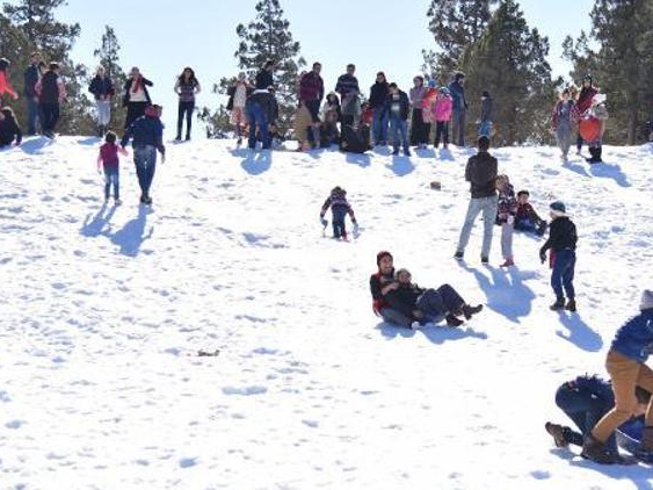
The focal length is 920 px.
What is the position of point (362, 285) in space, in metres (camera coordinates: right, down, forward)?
(0.57, 0.64, 14.68)

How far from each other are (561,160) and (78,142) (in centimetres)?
1225

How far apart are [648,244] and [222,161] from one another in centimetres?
991

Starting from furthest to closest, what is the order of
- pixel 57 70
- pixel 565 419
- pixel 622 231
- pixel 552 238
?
pixel 57 70
pixel 622 231
pixel 552 238
pixel 565 419

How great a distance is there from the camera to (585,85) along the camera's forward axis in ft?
81.3

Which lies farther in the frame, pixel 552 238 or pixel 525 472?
pixel 552 238

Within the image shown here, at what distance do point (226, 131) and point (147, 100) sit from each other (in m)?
24.6

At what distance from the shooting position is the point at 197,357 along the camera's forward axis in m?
11.3

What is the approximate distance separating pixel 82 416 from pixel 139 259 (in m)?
6.07

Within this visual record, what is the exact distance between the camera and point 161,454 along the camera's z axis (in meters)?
8.34

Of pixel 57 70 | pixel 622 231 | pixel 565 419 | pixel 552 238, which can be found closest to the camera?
pixel 565 419

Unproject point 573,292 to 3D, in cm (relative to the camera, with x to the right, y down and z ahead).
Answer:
(372, 71, 1375)

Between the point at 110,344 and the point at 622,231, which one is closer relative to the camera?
the point at 110,344

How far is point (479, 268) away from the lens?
15662 mm

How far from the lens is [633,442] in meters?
8.35

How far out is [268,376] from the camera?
10631mm

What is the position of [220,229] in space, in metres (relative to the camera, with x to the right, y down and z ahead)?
(-1.95, -0.29, 17.22)

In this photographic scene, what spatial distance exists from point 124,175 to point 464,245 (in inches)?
313

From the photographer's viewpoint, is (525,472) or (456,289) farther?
(456,289)

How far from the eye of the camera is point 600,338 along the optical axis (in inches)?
499

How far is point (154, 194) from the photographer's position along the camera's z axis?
19.0m

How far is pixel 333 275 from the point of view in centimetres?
1510

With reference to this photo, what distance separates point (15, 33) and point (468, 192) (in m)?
29.0
